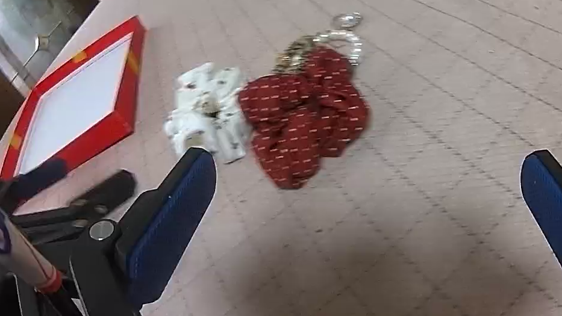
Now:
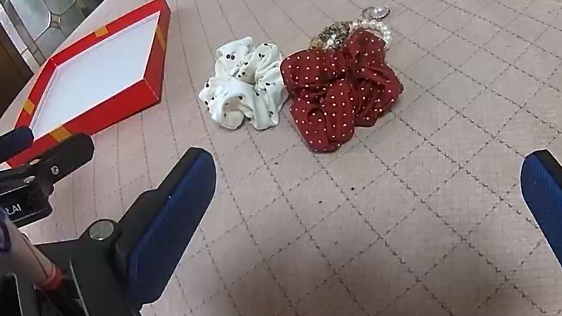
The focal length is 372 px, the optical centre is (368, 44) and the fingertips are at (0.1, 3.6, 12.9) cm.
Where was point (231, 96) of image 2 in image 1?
[192, 131]
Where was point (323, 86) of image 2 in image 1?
[283, 117]
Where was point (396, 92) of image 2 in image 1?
[363, 118]
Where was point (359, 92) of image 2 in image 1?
[323, 121]
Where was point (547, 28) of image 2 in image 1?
[535, 27]
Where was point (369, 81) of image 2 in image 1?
[332, 108]
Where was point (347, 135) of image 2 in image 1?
[311, 170]
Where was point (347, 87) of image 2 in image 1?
[309, 117]
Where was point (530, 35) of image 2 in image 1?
[515, 37]
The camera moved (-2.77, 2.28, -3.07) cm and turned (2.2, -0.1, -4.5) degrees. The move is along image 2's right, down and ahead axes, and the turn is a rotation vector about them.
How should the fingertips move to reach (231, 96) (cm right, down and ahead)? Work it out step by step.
In image 1: (192, 131)
Lens distortion: too large to triangulate
Depth ≈ 27.4 cm
Right of the camera ≈ -10.7 cm
Down from the camera ≈ 4.0 cm
Offset = (right, down, depth) − fingertips = (-10.7, 4.0, 27.4) − (0.1, 3.6, 12.9) = (-10.8, 0.4, 14.5) cm
If I closed now, would that point be between the fingertips? no
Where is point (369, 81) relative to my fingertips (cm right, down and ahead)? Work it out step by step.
In image 1: (332, 108)
Lens distortion: small
Without the rotation = (332, 108) rotated by (-2.2, 0.1, 4.5) degrees = (327, 120)
Disparity in x = 327 − 369 = -42 px
Pixels from centre = 327 − 368 = -41 px
Depth = (focal length × move right − pixels from centre × move ahead) ÷ disparity = (372 × (-2.77) − (-41) × (-3.07)) ÷ (-42) = (-1030.44 − 125.87) ÷ (-42) = -1156.31 ÷ (-42) = 27.5 cm
Right of the camera = (x − centre x) × depth ÷ focal length = (369 − 368) × 27.5 ÷ 372 = 0.1 cm
Down from the camera = (y − centre y) × depth ÷ focal length = (81 − 44) × 27.5 ÷ 372 = 2.7 cm
Offset = (right, down, depth) − fingertips = (0.1, 2.7, 27.5) − (0.1, 3.6, 12.9) = (0.0, -0.9, 14.6) cm
If I closed now, would that point be between the fingertips? no
